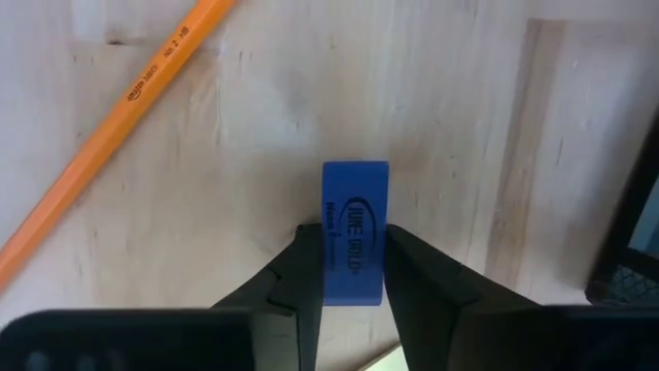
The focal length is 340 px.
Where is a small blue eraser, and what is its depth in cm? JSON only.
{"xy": [355, 179], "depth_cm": 9.0}
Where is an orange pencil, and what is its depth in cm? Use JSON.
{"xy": [198, 25], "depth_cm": 8.5}
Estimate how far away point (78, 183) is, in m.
0.095
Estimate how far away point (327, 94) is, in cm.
9.2
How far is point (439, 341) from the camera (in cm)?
6.7
